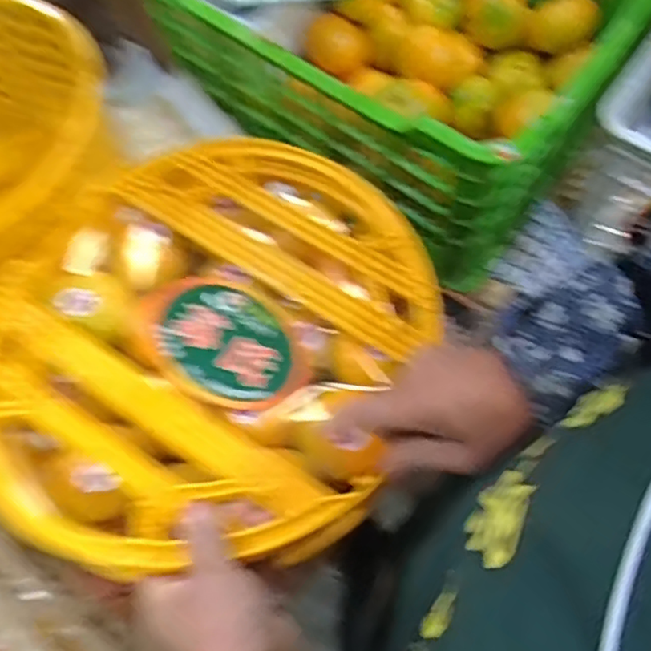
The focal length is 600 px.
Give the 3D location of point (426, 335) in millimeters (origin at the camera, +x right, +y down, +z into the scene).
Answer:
(75, 7, 433)

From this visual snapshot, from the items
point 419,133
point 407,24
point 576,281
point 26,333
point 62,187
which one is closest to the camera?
point 576,281

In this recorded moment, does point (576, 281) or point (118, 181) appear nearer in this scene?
point (576, 281)

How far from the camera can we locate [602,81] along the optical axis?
0.570 m

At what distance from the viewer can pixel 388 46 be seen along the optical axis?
65.4cm

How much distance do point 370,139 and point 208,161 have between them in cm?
15.9

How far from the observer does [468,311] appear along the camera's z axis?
2.198ft

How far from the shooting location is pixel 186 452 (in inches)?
15.44

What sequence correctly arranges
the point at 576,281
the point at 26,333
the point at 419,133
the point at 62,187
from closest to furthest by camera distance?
the point at 576,281 < the point at 26,333 < the point at 419,133 < the point at 62,187

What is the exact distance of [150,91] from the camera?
76.7 cm

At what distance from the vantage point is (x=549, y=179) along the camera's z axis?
72.9cm

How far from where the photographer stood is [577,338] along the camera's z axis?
318mm

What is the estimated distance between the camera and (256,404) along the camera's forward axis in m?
0.455

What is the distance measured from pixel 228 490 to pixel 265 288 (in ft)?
0.542

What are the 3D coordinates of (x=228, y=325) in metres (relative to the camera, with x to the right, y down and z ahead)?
(-0.075, -0.001, 0.477)

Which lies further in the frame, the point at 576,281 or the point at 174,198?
the point at 174,198

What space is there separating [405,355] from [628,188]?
35.6 cm

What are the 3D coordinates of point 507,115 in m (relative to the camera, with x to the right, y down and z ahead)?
(0.199, -0.229, 0.627)

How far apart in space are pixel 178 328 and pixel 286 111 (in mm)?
294

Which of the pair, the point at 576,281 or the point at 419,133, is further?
the point at 419,133

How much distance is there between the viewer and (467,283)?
692 millimetres

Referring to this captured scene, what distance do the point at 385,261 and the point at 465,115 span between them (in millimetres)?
275

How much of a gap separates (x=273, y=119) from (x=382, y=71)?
0.137 metres
